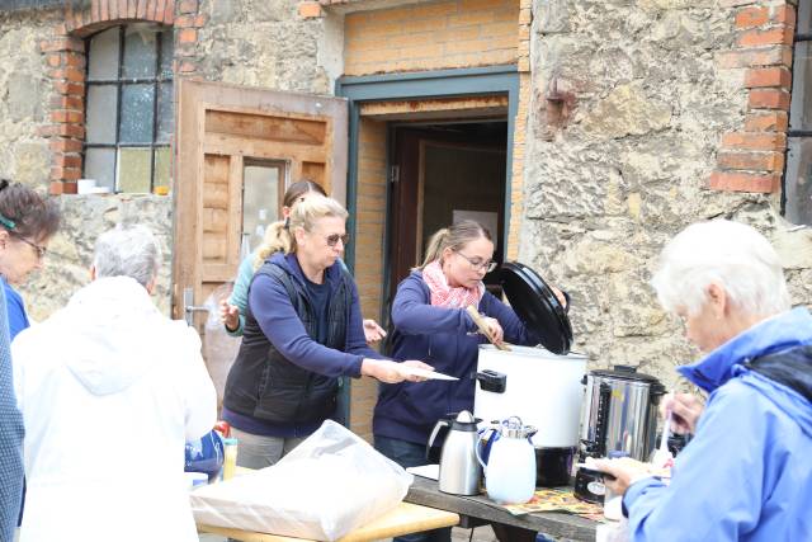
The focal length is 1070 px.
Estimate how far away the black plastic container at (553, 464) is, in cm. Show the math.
Endpoints: (555, 447), (555, 487)
True span ≈ 13.3 cm
Apparent span = 487 - 447 = 40 px
Depth = focal length · true span / apparent span = 1070 · 13.3 / 40 = 355.8 cm
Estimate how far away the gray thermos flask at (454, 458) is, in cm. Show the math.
Endpoints: (460, 411), (465, 496)
True span ≈ 27.4 cm
Apparent span = √((465 - 460)² + (496 - 411)²) = 85 px
Depth = focal length · true span / apparent span = 1070 · 27.4 / 85 = 344.9 cm
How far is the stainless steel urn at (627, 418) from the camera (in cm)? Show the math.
Endpoints: (622, 364), (622, 456)
True span ≈ 28.7 cm
Apparent span = 456 - 364 = 92 px
Depth = focal length · true span / apparent span = 1070 · 28.7 / 92 = 333.8 cm
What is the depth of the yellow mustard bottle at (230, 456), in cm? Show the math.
Endpoints: (231, 437), (229, 478)
True span ≈ 14.1 cm
Apparent span = √((231 - 229)² + (478 - 437)²) = 41 px
Depth = focal length · true span / apparent span = 1070 · 14.1 / 41 = 368.0 cm
